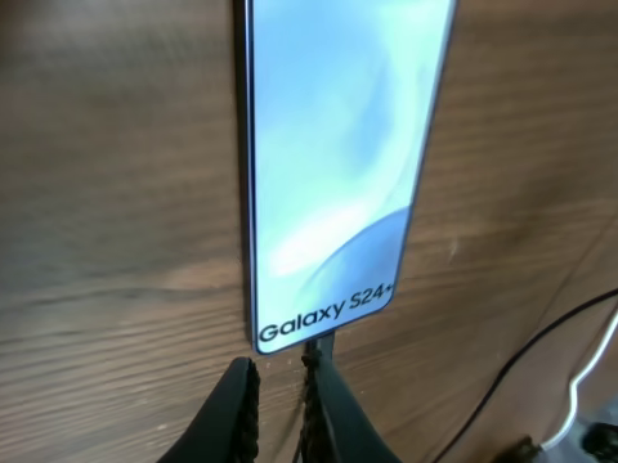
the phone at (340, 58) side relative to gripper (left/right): right
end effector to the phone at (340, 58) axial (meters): 0.066
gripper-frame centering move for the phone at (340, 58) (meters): 0.022 right; 0.064 up
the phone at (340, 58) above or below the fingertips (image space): above
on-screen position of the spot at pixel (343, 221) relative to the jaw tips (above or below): above
